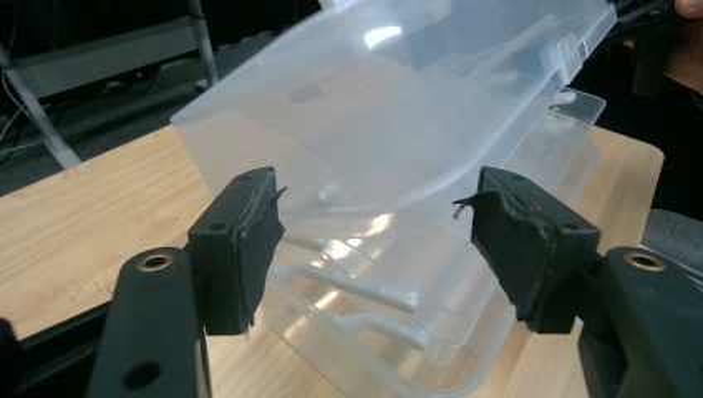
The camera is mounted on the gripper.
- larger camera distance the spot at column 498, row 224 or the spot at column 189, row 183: The spot at column 189, row 183
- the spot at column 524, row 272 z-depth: 86 mm
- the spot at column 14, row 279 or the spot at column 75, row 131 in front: The spot at column 14, row 279
